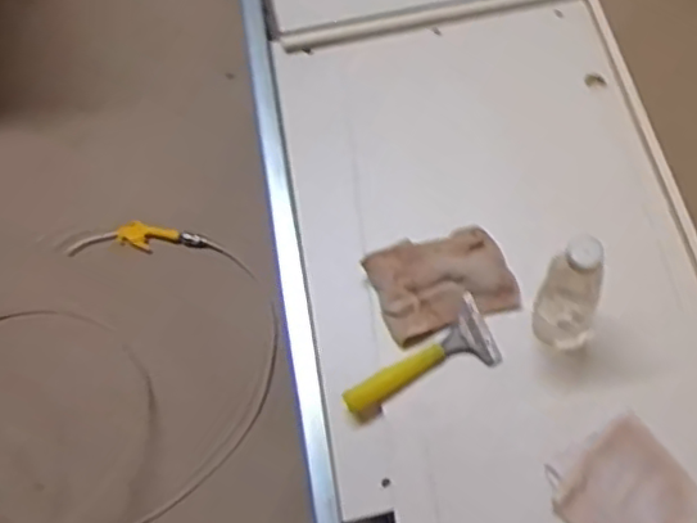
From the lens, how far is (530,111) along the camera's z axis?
1157 millimetres

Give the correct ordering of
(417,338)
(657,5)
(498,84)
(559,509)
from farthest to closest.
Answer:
(657,5) → (498,84) → (417,338) → (559,509)

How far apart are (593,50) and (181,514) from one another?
1098 millimetres

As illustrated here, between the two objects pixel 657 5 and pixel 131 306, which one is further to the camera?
pixel 657 5

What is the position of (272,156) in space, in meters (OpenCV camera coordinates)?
(-0.132, -0.193, 1.372)

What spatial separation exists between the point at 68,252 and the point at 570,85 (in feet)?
3.503

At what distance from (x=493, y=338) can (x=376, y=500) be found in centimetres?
25.2

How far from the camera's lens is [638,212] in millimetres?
1095

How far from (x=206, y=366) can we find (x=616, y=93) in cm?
93.5

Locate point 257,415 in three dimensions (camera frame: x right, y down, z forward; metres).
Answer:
(-0.164, 0.290, 1.484)

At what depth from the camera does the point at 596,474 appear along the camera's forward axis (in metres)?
0.891

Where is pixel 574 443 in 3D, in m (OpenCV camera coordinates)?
(0.280, 0.224, 0.902)

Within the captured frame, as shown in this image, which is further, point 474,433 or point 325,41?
point 325,41

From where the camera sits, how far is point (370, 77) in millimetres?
1224

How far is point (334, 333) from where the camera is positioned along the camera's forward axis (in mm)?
1230

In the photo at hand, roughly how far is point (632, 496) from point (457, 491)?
8.36 inches

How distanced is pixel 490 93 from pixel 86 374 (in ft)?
3.175

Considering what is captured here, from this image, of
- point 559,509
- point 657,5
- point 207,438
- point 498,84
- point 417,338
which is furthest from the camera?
point 657,5

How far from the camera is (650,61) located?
2.034m

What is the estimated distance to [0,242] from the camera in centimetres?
159.3

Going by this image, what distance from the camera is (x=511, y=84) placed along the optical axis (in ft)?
3.859

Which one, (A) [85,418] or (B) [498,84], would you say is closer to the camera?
(B) [498,84]

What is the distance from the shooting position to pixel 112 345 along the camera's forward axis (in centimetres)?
158.1
